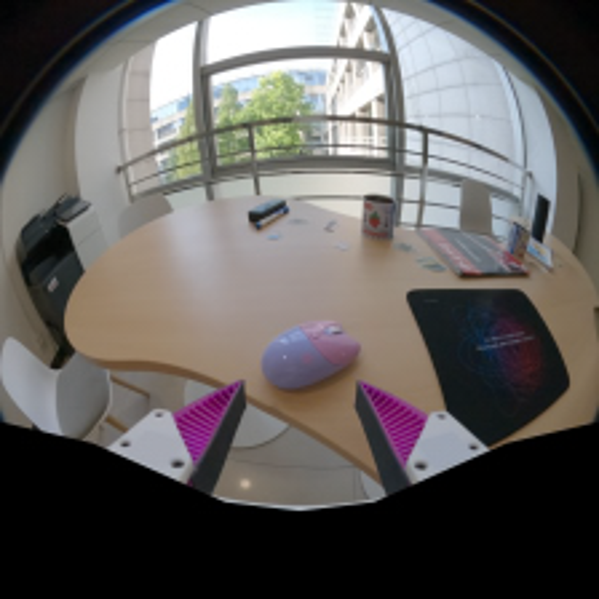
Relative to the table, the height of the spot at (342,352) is 2.5 centimeters.
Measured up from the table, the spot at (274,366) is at 2.5 centimeters.
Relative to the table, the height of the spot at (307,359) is 3.1 centimeters.
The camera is 20.6 centimeters above the table.
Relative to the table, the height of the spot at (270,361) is 2.4 centimeters.
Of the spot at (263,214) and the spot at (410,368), the spot at (263,214) is higher.
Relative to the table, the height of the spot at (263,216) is 2.0 centimeters.
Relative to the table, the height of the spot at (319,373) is 2.0 centimeters.
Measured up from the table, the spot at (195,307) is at 0.0 centimeters.
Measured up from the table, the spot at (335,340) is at 3.2 centimeters.
